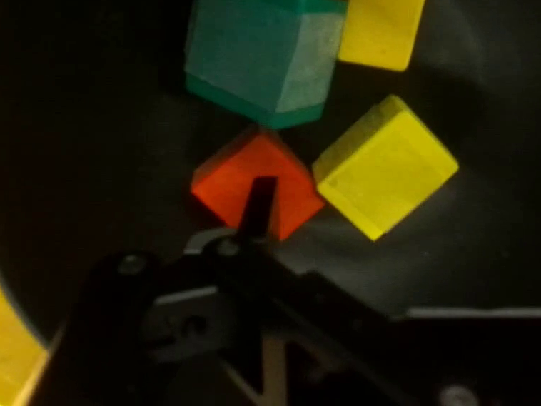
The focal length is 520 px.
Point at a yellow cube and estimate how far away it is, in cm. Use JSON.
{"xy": [387, 164], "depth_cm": 15.4}
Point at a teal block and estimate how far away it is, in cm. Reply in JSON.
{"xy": [263, 37], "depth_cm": 13.2}
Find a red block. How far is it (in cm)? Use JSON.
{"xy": [258, 155], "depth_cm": 15.4}
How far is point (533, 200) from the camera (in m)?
0.17
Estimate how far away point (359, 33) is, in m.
0.14
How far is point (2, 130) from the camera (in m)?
0.11
